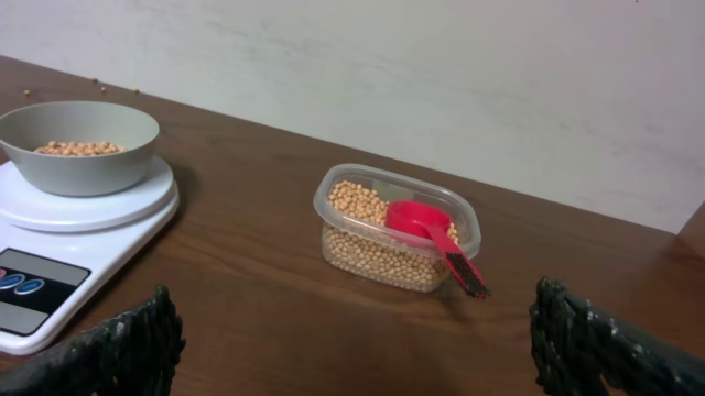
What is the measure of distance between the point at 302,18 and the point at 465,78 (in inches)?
10.26

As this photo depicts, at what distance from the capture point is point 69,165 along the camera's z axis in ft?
0.889

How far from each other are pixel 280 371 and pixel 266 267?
4.17 inches

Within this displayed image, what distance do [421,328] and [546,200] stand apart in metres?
0.412

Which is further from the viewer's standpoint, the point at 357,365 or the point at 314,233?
the point at 314,233

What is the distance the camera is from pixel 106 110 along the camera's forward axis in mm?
360

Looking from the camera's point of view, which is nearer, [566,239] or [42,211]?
[42,211]

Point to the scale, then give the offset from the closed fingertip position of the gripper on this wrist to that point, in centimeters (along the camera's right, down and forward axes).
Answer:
[66,238], offset (-22.8, -0.1, 19.1)

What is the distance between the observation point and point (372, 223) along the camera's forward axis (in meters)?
0.308

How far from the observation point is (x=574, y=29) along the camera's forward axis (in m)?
0.489

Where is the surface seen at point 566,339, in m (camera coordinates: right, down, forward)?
(0.046, 0.030, 0.075)

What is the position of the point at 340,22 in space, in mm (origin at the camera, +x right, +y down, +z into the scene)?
(-12, -257, 525)

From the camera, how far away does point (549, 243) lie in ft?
1.587

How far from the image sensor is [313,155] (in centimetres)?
56.3

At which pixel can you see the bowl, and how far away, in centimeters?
[76, 145], 34.0 centimeters

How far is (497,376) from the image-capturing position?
28.7cm

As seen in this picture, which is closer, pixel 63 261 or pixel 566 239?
pixel 63 261

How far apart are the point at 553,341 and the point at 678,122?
0.649 m

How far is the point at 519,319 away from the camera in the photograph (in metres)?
0.348
